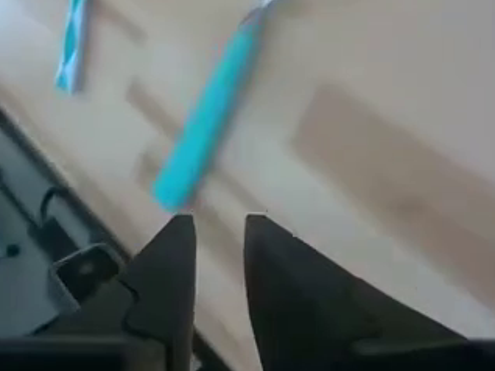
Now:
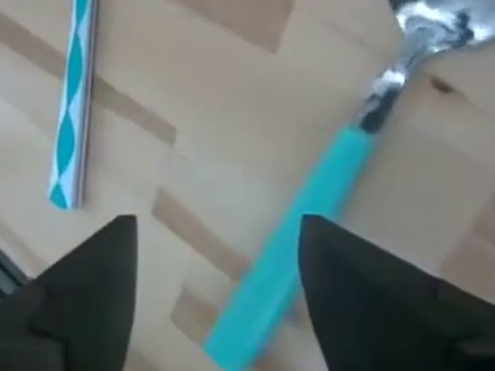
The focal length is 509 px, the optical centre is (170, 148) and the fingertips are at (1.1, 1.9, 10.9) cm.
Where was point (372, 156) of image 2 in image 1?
[255, 53]
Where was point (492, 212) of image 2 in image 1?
[323, 95]
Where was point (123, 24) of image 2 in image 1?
out of view
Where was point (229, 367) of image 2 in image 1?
[168, 207]
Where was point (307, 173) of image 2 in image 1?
[219, 66]
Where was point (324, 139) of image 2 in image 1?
[228, 41]
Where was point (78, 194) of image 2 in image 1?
[77, 80]
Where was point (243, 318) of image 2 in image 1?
[177, 171]
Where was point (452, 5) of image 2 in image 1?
out of view
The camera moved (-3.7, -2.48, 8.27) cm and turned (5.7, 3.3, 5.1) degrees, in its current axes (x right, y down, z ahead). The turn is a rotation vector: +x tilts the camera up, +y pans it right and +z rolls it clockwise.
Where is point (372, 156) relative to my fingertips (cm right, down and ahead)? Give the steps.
In image 1: (255, 53)
Lens distortion: small
Corrected for the turn = (255, 53) rotated by (-5.7, -3.3, -5.1) degrees = (218, 99)
Parallax in x = 218 − 372 = -154 px
Pixels from centre = 218 − 170 = 48 px
Depth = (focal length × move right − pixels from centre × move ahead) / parallax = (509 × (-3.7) − 48 × 8.27) / (-154) = (-1883.3 − 396.96) / (-154) = -2280.26 / (-154) = 14.8 cm
Right of the camera = (x − centre x) × depth / focal length = (372 − 170) × 14.8 / 509 = 5.9 cm
Down from the camera = (y − centre y) × depth / focal length = (156 − 148) × 14.8 / 509 = 0.2 cm
Offset = (right, down, depth) − fingertips = (5.9, 0.2, 14.8) − (1.1, 1.9, 10.9) = (4.8, -1.7, 3.9) cm
Between the fingers? no
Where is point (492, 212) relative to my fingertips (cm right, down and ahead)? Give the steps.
In image 1: (323, 95)
Lens distortion: small
Corrected for the turn = (323, 95) rotated by (-5.7, -3.3, -5.1) degrees = (288, 134)
Parallax in x = 288 − 492 = -204 px
Pixels from centre = 288 − 170 = 118 px
Depth = (focal length × move right − pixels from centre × move ahead) / parallax = (509 × (-3.7) − 118 × 8.27) / (-204) = (-1883.3 − 975.86) / (-204) = -2859.16 / (-204) = 14.0 cm
Right of the camera = (x − centre x) × depth / focal length = (492 − 170) × 14.0 / 509 = 8.9 cm
Down from the camera = (y − centre y) × depth / focal length = (212 − 148) × 14.0 / 509 = 1.8 cm
Offset = (right, down, depth) − fingertips = (8.9, 1.8, 14.0) − (1.1, 1.9, 10.9) = (7.8, -0.1, 3.1) cm
Between the fingers? no
